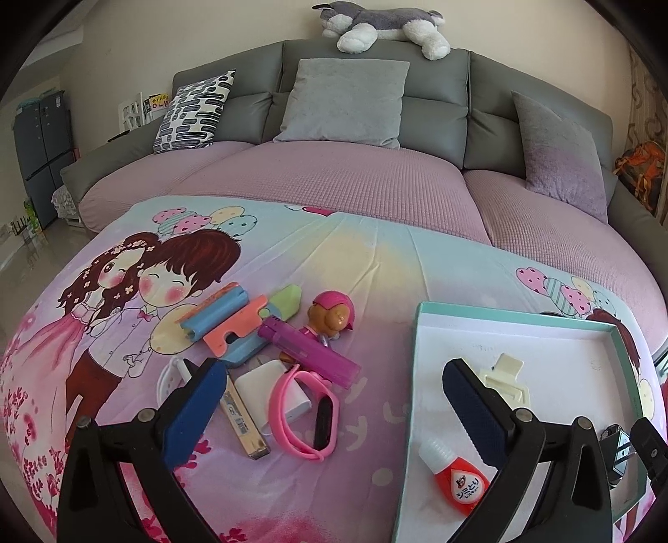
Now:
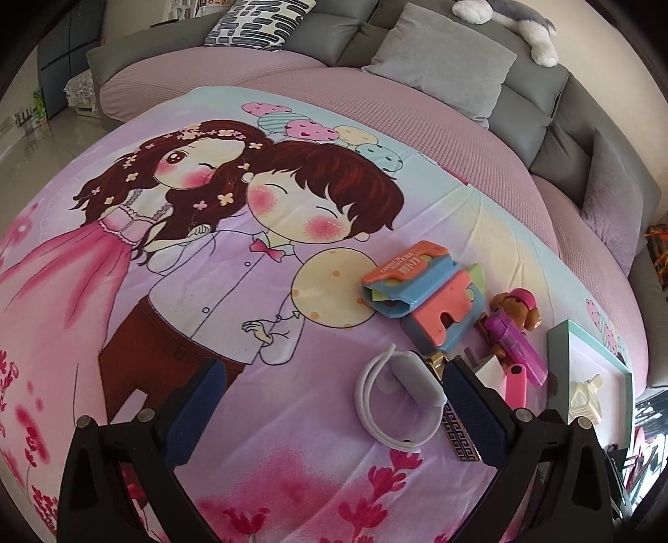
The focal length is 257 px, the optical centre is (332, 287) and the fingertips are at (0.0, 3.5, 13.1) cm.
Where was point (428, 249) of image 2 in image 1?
[225, 288]
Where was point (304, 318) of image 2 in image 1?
[152, 351]
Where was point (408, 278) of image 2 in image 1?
[197, 313]
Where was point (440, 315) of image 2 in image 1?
[225, 334]
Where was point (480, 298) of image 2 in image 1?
[277, 313]
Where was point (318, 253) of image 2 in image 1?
[169, 311]
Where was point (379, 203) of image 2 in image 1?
[216, 264]
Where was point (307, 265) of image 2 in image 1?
[162, 319]
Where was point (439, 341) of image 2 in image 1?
[219, 353]
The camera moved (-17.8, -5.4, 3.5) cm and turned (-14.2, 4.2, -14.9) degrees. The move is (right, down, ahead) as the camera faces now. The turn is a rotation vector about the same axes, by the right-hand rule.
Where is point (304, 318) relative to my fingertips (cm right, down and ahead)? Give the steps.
Match in image 1: (152, 351)
Lens distortion: too large to triangulate
Depth ≈ 15.6 cm
Right of the camera = (x − centre x) × depth / focal length = (304 − 332) × 15.6 / 257 = -1.7 cm
Down from the camera = (y − centre y) × depth / focal length = (318 − 287) × 15.6 / 257 = 1.9 cm
Offset = (right, down, depth) − fingertips = (-1.7, 1.9, 15.6) − (0.0, 3.5, 13.1) = (-1.7, -1.6, 2.5) cm
If I closed now, would that point be between the fingertips? no
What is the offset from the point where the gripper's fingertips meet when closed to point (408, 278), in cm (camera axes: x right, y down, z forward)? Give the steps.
Match in image 1: (197, 313)
Lens distortion: too large to triangulate
Depth ≈ 15.6 cm
Right of the camera ≈ 4.8 cm
Down from the camera ≈ -0.6 cm
Offset = (right, down, depth) − fingertips = (4.8, -0.6, 15.6) − (0.0, 3.5, 13.1) = (4.8, -4.1, 2.5) cm
If I closed now, would that point be between the fingertips? no
